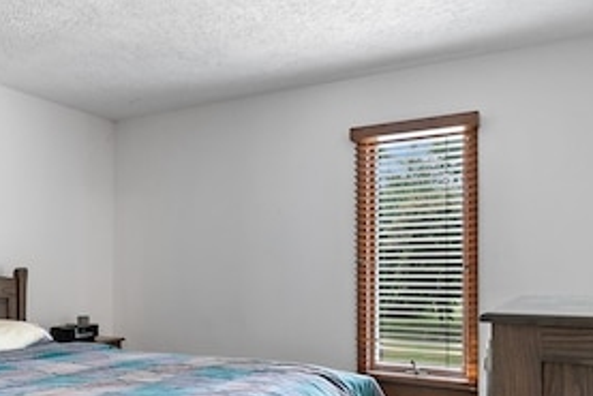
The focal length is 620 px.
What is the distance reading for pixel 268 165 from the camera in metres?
4.64

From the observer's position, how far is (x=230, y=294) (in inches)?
183

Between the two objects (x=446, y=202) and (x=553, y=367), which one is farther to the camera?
(x=446, y=202)

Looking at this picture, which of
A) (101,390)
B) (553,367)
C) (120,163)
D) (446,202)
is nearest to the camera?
(553,367)

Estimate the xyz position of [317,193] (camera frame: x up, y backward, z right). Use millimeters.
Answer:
(13, -4463, 117)

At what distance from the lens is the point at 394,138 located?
432 cm

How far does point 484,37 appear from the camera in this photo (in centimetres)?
391

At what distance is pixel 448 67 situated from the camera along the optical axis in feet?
14.0

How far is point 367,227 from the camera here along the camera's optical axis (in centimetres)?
431

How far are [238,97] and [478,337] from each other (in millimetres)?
2344

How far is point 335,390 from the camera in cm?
265

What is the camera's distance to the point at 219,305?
15.4 feet

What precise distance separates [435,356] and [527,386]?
305 centimetres

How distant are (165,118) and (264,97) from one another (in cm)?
88

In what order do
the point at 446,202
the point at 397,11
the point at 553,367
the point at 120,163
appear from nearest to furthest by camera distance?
the point at 553,367 < the point at 397,11 < the point at 446,202 < the point at 120,163

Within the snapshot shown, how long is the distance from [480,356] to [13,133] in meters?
3.41

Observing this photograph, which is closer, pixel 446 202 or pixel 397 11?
pixel 397 11

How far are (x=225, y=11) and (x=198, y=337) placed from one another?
252 centimetres

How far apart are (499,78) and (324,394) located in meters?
2.43

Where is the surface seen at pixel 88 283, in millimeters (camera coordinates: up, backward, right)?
(-691, -4819, -1696)

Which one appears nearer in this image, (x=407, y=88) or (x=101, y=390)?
(x=101, y=390)

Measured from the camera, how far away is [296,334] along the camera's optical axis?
441cm

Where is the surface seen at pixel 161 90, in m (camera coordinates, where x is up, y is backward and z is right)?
(0.76, -4.51, -0.99)
